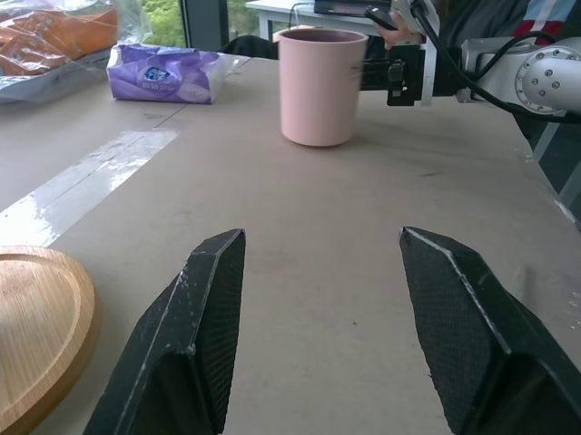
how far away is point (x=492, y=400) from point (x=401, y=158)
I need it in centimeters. 32.7 centimetres
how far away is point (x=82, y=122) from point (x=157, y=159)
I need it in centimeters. 13.6 centimetres
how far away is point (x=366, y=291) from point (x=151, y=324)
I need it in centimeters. 17.7 centimetres
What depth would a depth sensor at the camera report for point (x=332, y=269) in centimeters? 23.7 centimetres
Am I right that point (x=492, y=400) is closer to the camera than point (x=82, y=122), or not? yes
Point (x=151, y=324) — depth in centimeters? 6.4 centimetres
